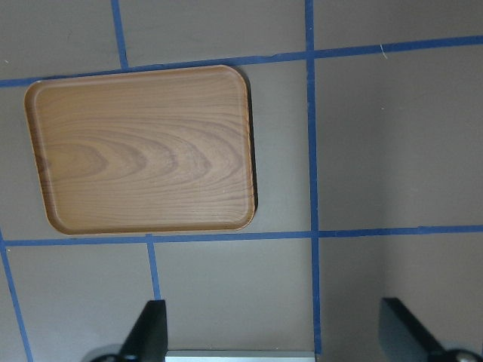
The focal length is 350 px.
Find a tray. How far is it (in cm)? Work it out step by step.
Pixel: (143, 152)
Opposite edges: (36, 163), (250, 145)
Size in pixels = sqrt((250 - 36)**2 + (163 - 145)**2) = 215 px
Actual size ~ 30.7 cm
Depth = focal length * actual size / size in pixels = 350 * 30.7 / 215 = 50.0 cm
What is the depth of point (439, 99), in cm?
43.1
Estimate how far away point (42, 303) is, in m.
0.56
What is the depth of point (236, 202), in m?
0.49
